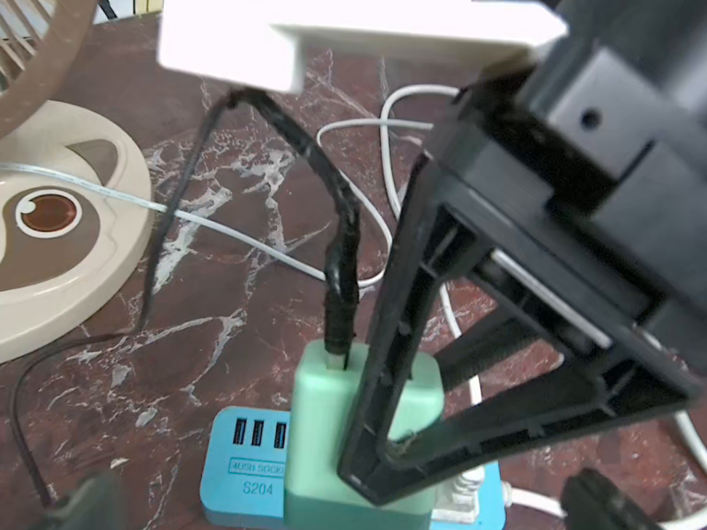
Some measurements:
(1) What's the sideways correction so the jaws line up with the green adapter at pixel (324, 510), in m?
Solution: Left: 0.004 meters
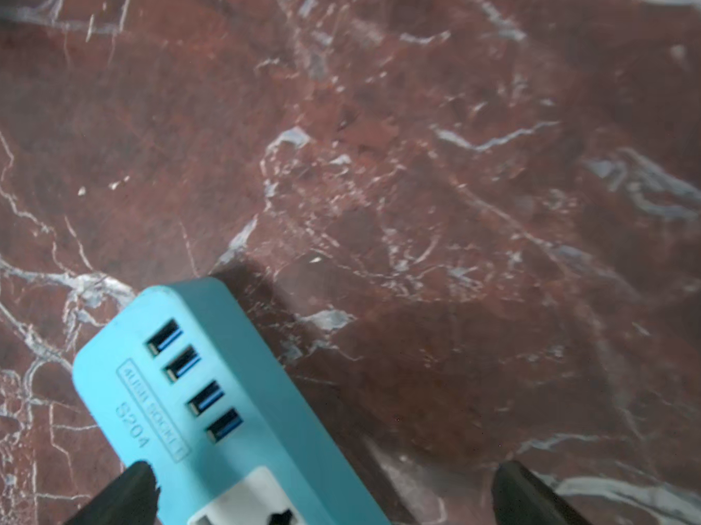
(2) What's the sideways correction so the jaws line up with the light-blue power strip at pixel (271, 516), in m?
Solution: Left: 0.017 meters
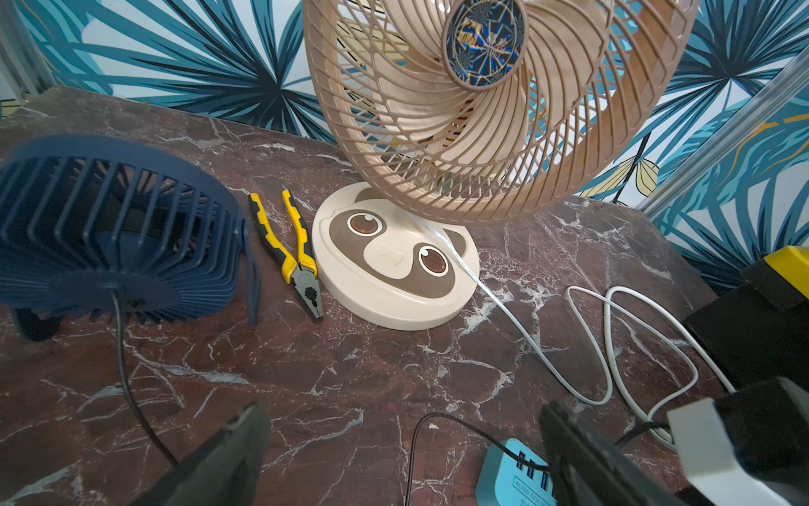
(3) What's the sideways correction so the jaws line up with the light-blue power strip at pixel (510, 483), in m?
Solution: Right: 0.081 meters
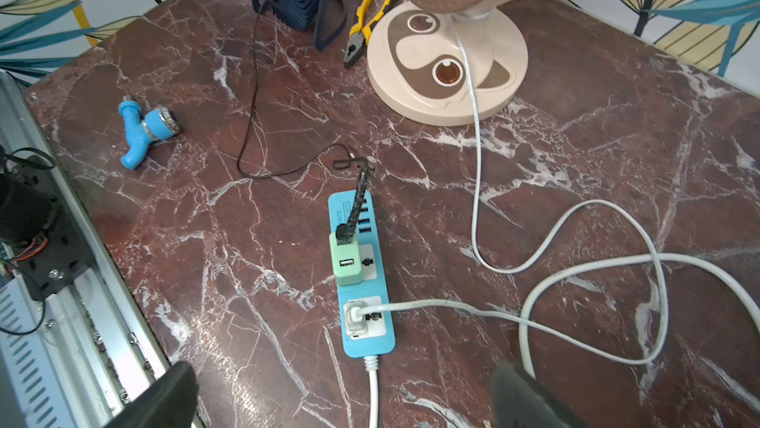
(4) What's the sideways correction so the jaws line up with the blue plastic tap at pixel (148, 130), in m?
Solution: Left: 0.263 meters
